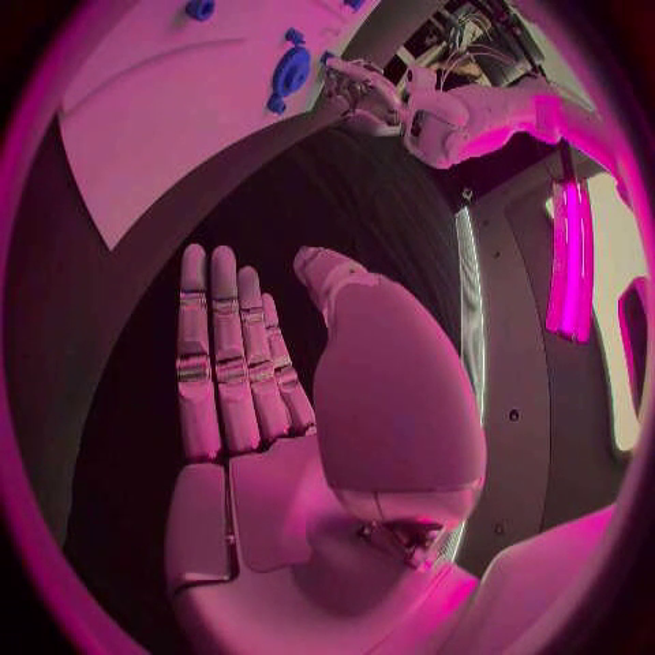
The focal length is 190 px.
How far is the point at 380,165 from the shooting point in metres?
1.18

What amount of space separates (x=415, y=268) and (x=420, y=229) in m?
0.42

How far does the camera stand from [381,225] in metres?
0.99

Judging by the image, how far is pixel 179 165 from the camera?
4.74 inches

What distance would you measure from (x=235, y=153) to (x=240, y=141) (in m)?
0.02

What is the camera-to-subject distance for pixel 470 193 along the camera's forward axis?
1926 mm

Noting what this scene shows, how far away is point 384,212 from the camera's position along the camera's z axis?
1045mm

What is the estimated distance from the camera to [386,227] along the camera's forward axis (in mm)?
1024

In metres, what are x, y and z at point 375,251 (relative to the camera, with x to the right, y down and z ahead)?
(0.280, -0.319, 0.914)

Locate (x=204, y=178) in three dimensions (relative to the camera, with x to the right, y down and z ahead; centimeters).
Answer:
(-14.9, -15.0, 17.3)

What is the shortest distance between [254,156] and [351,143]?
119.3cm

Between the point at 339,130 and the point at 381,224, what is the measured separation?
68.4 centimetres

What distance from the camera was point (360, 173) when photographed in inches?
39.66

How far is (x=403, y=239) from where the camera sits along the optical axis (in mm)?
1099

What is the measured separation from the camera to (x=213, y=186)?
206mm

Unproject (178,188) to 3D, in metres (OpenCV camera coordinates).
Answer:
(-0.158, -0.121, 0.142)
